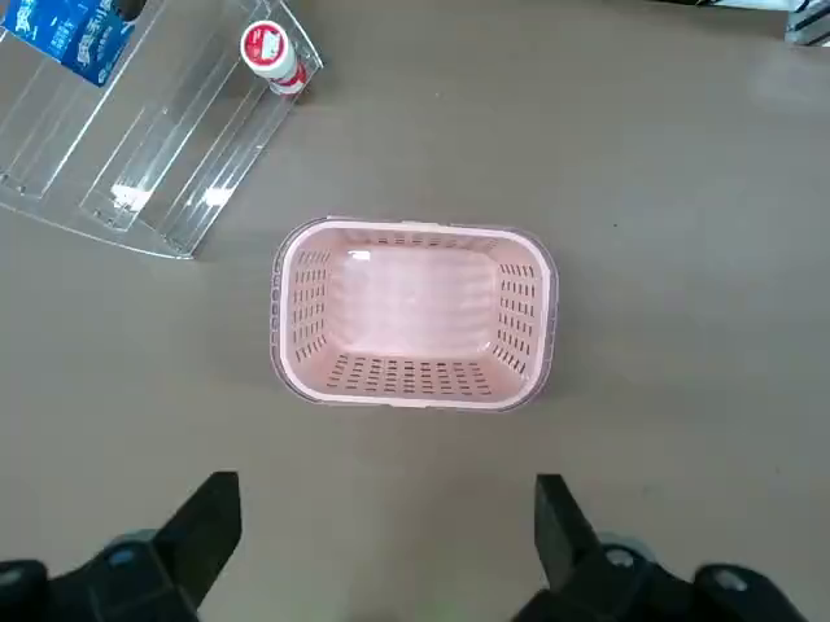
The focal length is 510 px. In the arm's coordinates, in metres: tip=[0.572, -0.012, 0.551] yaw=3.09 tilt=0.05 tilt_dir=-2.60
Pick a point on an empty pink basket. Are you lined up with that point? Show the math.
Empty pink basket: pixel (415, 398)
Spot straight below the gripper: (400, 316)
Gap right in the picture ≈ 0.017 m
Gap up in the picture ≈ -0.076 m
Picture right, in the arm's axes = (cos(yaw), sin(yaw)) = (cos(3.09), sin(3.09)) = (-0.999, 0.052)
Picture up, in the arm's axes = (-sin(yaw), cos(yaw)) = (-0.052, -0.999)
Move = gap right · picture right + gap up · picture up = 0.017 · (-0.999, 0.052) + (-0.076) · (-0.052, -0.999) = (-0.013, 0.077) m
Target = tip + move = (0.572, -0.012) + (-0.013, 0.077) = (0.559, 0.065) m
Length of the move = √((-0.013)² + 0.077²) = 0.078 m
Lined up (within 0.02 m)? 0.078 ≥ 0.02, so no
